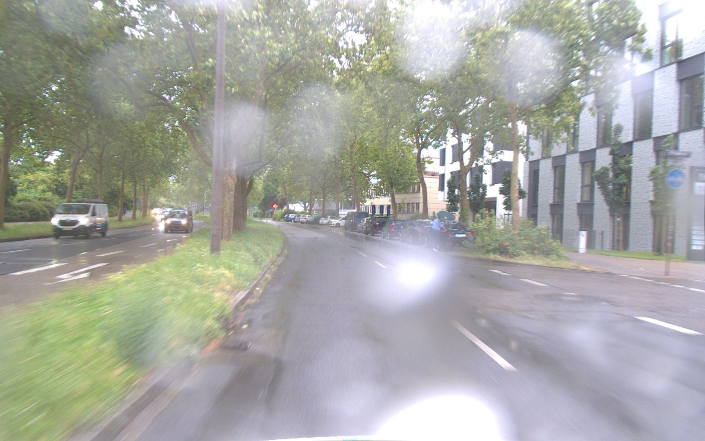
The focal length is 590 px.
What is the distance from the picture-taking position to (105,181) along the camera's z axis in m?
67.4

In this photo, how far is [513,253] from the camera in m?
22.5

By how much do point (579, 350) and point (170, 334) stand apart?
15.5 ft

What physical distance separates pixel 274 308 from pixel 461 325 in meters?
3.21

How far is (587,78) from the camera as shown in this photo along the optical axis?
76.5 ft

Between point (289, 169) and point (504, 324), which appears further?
point (289, 169)

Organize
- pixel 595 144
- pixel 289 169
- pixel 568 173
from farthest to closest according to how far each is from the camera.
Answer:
1. pixel 289 169
2. pixel 568 173
3. pixel 595 144

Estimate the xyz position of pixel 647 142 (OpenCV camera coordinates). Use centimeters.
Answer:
(1712, -423, 3514)

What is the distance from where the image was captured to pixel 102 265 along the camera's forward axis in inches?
638

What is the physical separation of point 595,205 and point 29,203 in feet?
171

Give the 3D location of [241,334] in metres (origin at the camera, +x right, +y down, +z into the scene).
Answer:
(-1.54, 1.48, 7.84)

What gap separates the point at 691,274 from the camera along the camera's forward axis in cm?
1850

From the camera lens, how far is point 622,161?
31.6m

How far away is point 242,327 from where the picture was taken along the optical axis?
8325mm

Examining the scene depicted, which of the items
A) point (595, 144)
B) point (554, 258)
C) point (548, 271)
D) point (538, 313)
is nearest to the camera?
point (538, 313)

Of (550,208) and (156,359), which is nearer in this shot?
(156,359)

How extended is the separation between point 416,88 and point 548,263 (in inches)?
834

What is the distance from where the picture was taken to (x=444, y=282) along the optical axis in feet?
47.5

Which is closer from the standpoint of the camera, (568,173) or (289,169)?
(568,173)

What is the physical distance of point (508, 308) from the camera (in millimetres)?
10474

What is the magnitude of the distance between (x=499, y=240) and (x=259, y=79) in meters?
10.8

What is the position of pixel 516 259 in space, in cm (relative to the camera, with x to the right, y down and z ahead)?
(580, 149, 2168)

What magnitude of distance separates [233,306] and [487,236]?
16.2 m
